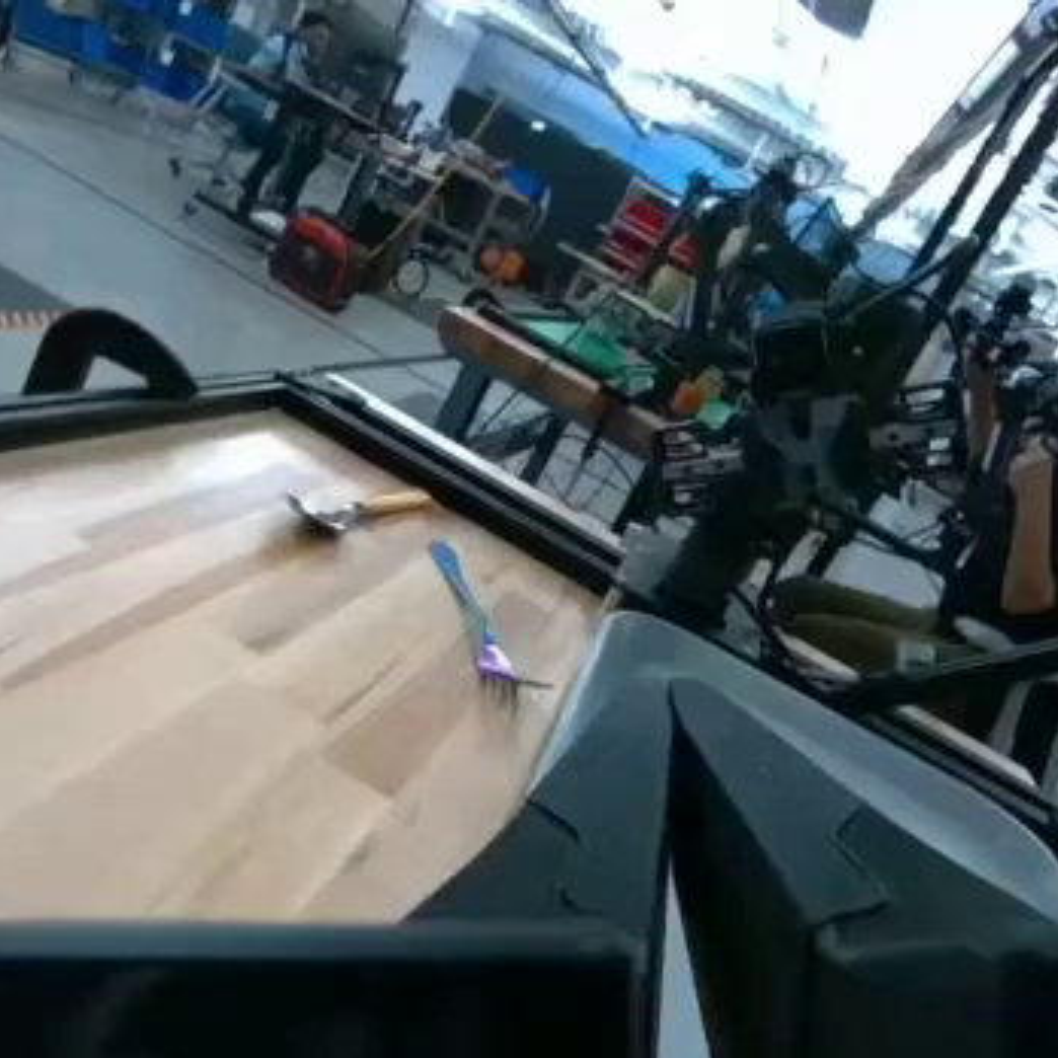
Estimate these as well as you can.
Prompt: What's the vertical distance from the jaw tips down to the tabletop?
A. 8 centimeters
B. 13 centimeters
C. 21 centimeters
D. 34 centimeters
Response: C

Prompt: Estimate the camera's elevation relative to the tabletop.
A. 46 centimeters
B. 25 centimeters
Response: B

